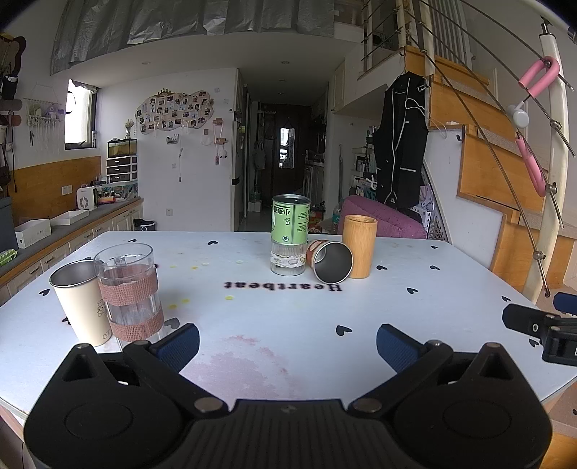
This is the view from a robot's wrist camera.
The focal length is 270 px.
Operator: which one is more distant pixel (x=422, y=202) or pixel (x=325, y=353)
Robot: Pixel (x=422, y=202)
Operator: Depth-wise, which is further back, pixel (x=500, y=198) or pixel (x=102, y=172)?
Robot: Pixel (x=102, y=172)
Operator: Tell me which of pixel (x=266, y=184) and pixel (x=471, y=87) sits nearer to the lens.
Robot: Pixel (x=471, y=87)
